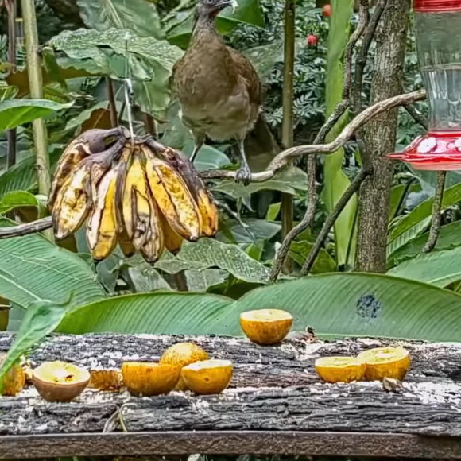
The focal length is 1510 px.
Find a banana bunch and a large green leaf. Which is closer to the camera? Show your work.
Banana bunch: at (129, 195), depth ≈ 182.2 cm
Large green leaf: at (292, 297), depth ≈ 236.7 cm
Compare the depths: 182.2 < 236.7
Closer: banana bunch
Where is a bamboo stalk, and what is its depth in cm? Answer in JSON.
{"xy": [31, 45], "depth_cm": 296.4}
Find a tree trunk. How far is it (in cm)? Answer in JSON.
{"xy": [387, 87], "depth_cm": 265.4}
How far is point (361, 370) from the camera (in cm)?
189.2
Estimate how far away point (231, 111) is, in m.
3.412
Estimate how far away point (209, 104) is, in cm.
342.2
